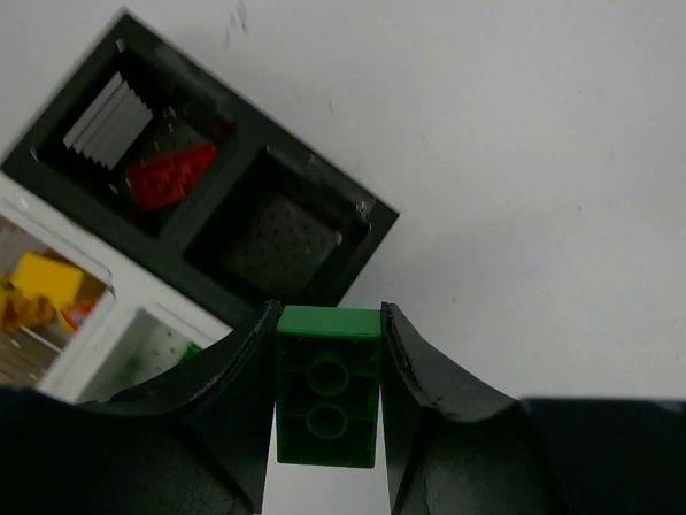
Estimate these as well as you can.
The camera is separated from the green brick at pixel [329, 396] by five inches.
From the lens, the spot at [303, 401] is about five inches away.
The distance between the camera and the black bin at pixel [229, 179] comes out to ten inches.
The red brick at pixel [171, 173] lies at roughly thirteen inches from the camera.
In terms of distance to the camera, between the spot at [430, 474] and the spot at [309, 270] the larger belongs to the spot at [309, 270].
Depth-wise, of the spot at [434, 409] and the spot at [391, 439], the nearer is the spot at [434, 409].
